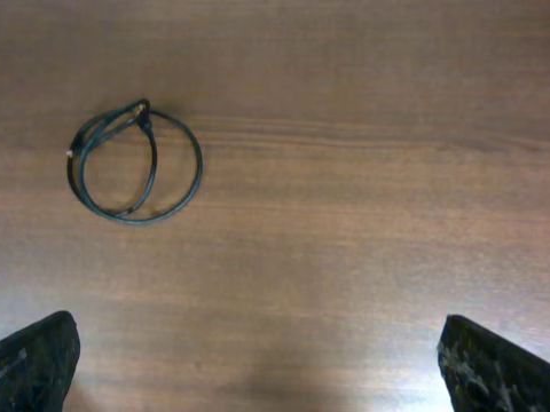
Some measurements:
viewer distance to pixel (527,92): 40.8 cm.
pixel (219,294) compared to pixel (39,394), nearer: Pixel (39,394).
pixel (151,115) distance from lens: 43.0 cm.
est. distance pixel (39,394) to pixel (158,117): 38.8 cm.
3D dist pixel (527,92) to pixel (151,115): 41.8 cm.
